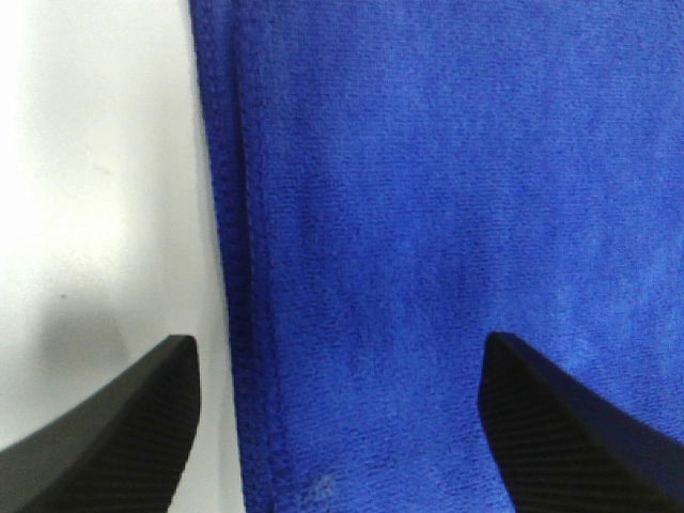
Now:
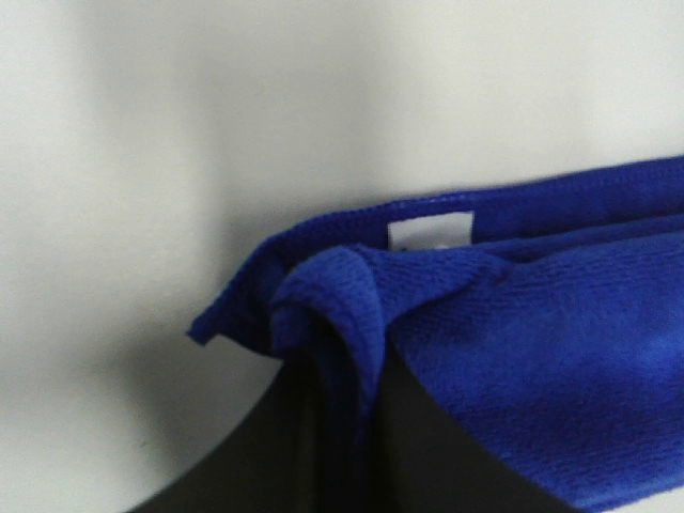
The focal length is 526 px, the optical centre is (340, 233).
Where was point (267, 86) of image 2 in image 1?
out of view
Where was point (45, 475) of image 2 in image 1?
out of view
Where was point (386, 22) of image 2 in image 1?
out of view
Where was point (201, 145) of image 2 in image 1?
out of view
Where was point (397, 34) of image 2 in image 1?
out of view
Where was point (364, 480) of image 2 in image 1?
on the gripper
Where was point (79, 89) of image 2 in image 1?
out of view
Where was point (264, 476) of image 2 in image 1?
on the gripper
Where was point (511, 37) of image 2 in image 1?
out of view
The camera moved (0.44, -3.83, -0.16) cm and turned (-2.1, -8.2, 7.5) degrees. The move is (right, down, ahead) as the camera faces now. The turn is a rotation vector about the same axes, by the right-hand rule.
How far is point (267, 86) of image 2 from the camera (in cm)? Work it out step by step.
Same point in image 1: out of view, so can't triangulate
Estimated depth ≈ 13.6 cm
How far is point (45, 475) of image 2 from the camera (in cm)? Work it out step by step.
Same point in image 1: out of view, so can't triangulate
Estimated depth ≈ 13.6 cm
